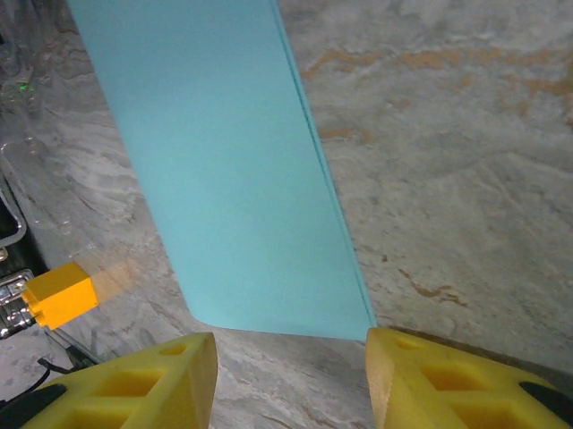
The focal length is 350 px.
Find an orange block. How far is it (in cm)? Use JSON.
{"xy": [58, 295], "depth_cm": 27.0}
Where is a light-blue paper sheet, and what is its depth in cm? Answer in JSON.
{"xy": [198, 75], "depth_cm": 10.6}
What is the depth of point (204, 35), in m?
0.10
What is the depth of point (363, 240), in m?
0.09
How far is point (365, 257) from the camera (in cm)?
9.2
